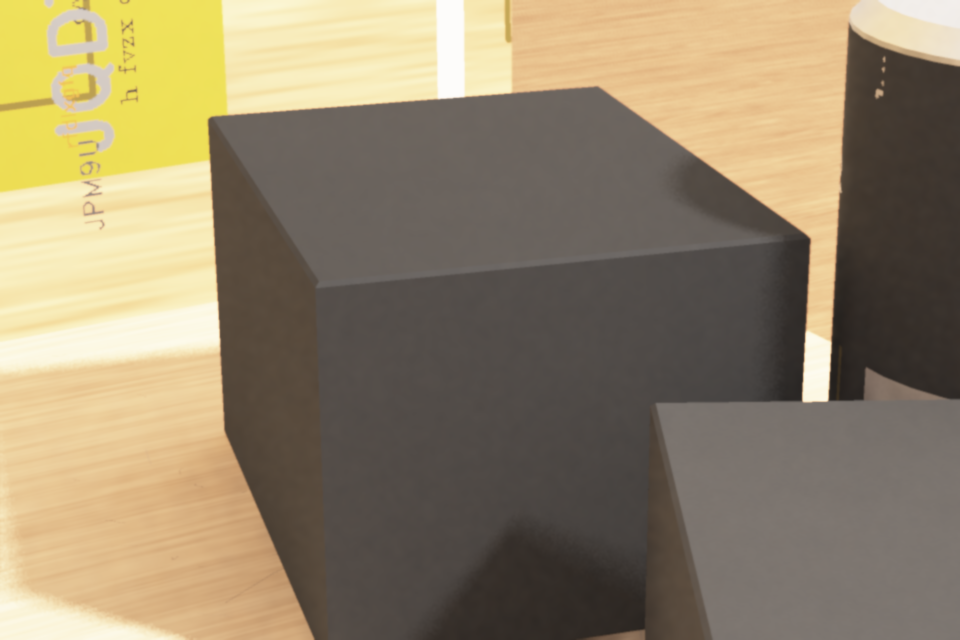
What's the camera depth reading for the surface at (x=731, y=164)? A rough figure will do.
3178 millimeters
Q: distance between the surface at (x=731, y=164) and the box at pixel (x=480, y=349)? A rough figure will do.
2868 millimeters
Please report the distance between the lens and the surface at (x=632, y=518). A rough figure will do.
365 millimeters
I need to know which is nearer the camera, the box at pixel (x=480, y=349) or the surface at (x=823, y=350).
The box at pixel (x=480, y=349)
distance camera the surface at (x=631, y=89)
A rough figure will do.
3619 millimeters
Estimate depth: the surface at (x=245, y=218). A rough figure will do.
397 millimeters
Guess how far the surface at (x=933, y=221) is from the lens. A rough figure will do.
341 millimeters
